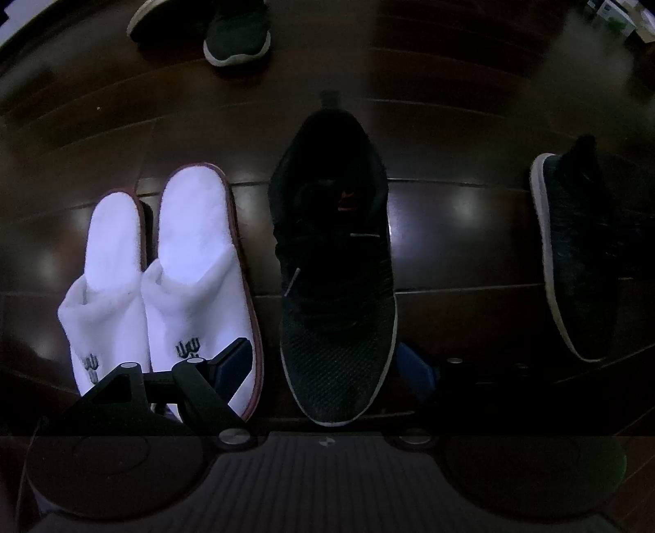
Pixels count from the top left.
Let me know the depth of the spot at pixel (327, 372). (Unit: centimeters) 25.0 cm.
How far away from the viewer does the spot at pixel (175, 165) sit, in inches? 12.3 in.
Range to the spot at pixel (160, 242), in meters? 0.275 m.
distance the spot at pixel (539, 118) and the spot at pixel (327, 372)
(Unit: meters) 0.495 m.
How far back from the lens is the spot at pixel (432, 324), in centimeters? 29.2 cm.
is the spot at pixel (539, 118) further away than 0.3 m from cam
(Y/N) Y.
